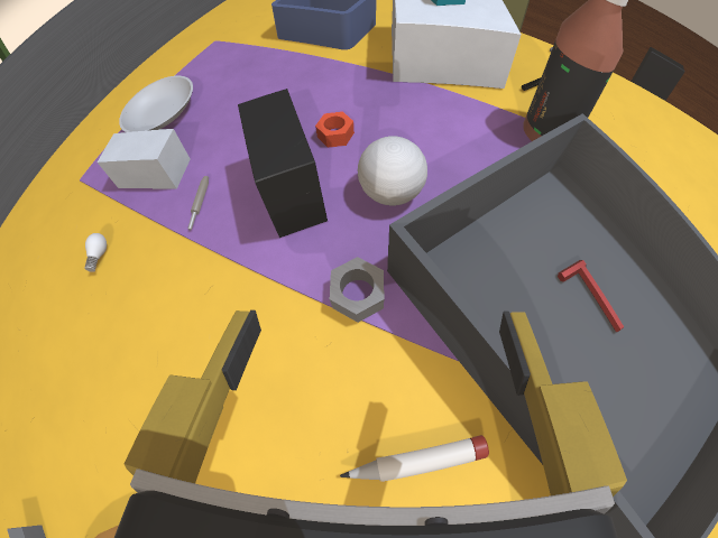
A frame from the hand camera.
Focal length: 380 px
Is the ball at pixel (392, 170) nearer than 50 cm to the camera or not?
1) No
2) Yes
2
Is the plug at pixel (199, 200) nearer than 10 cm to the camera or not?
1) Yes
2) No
2
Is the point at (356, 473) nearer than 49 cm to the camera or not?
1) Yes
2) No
1
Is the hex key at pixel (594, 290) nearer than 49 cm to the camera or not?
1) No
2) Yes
2
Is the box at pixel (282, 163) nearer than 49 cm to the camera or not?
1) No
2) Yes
2
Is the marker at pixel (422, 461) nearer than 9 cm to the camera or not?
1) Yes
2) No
2
